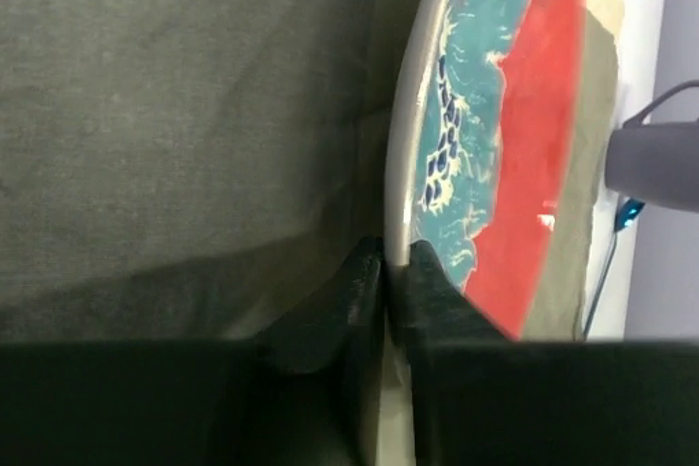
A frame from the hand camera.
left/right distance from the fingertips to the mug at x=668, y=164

Right: 223 mm.

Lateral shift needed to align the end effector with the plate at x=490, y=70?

Right: 33 mm.

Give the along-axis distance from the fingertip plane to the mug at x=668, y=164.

228 mm.

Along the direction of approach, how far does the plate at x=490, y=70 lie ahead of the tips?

82 mm.

